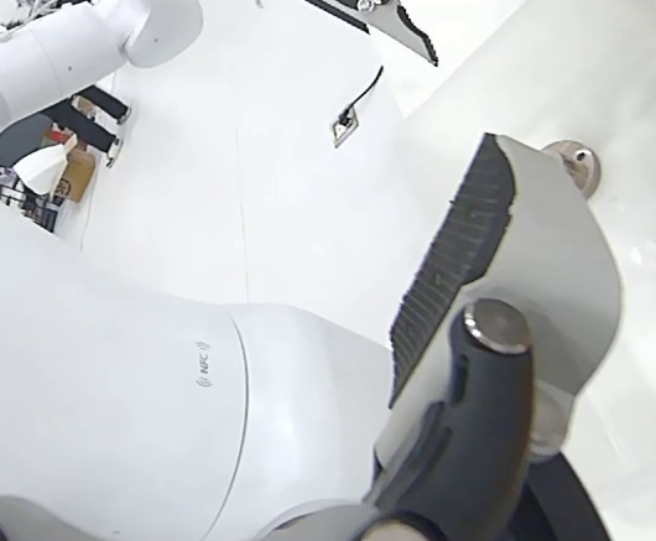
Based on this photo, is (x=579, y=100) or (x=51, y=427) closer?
(x=51, y=427)

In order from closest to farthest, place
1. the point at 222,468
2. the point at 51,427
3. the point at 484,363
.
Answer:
the point at 484,363 < the point at 51,427 < the point at 222,468

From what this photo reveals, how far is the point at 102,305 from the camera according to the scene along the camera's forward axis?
454 mm

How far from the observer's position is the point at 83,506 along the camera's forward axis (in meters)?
0.40

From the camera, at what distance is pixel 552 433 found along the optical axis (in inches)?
3.38

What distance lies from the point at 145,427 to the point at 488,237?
39.7cm

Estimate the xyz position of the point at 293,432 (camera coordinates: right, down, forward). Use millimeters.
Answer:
(-33, 126, 493)

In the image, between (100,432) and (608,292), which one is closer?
(608,292)

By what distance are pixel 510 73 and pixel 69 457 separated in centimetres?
48.5

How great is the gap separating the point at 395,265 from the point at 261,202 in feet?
3.29

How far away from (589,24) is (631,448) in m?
0.32

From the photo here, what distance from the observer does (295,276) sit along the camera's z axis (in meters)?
2.25

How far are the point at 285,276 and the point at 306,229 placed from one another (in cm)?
20.0

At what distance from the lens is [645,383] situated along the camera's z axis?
1.372ft

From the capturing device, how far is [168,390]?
0.46 m

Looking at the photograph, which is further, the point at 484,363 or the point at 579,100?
the point at 579,100

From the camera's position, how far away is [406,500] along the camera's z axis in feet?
0.23

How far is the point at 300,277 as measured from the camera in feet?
7.29

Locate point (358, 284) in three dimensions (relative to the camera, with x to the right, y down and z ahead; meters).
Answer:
(0.069, 0.045, 1.941)

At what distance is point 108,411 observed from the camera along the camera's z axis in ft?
1.38

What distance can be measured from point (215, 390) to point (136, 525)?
0.11 meters

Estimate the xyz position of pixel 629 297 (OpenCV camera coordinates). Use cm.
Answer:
(19.0, 1.6, 43.7)

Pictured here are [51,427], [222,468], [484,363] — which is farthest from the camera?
[222,468]
